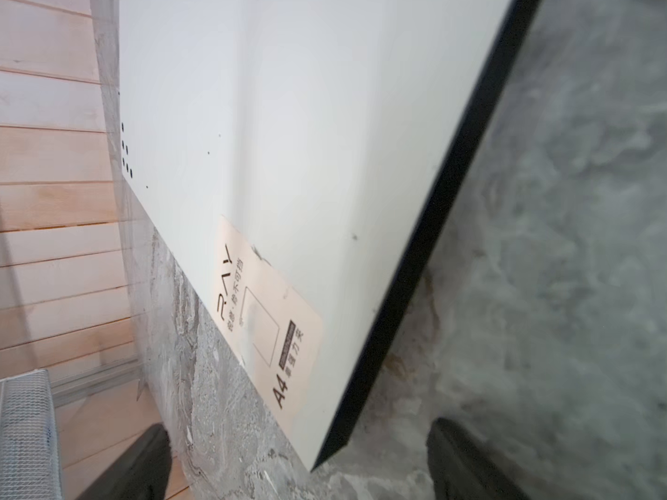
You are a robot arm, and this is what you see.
Q1. How far off is pixel <41, 207> from whoever took this picture? Answer in cm.
A1. 43.2 centimetres

Q2. How far off is pixel <50, 268> from whoever took this picture? Answer in cm.
A2. 46.4 centimetres

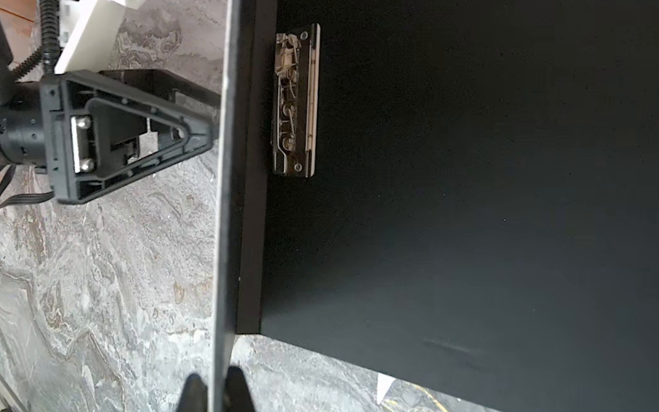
Q3. How far off is pixel <202, 400> from whoever took this picture? Answer in cm.
A3. 8.1 centimetres

Q4. How far off is pixel <447, 304> from whoever took this picture? Answer in cm.
A4. 25.0 centimetres

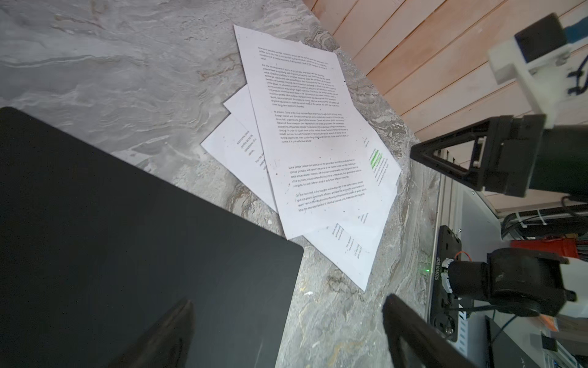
Q5. How far off is pixel <249, 257> from whoever took this picture? Answer in cm.
A5. 23.5 centimetres

Q6. How far off is pixel <107, 278> from whoever took this picture? Answer in cm.
A6. 17.4 centimetres

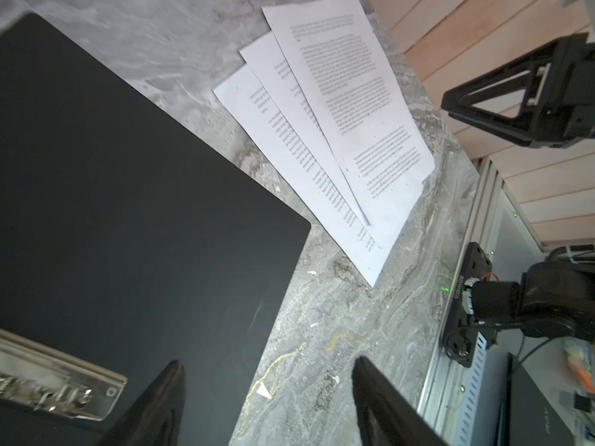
Q7. How far off is pixel <463, 36> from whoever took this picture? Answer in cm.
A7. 48.8 centimetres

Q8. How far off is pixel <520, 115> from whoever took this picture? Answer in cm.
A8. 23.1 centimetres

